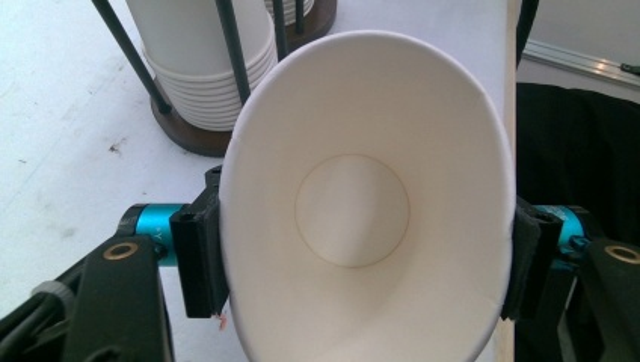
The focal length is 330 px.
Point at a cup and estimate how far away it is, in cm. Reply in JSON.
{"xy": [363, 219], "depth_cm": 14.6}
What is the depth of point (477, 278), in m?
0.084
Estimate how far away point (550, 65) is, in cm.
118.1
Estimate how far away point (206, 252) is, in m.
0.072
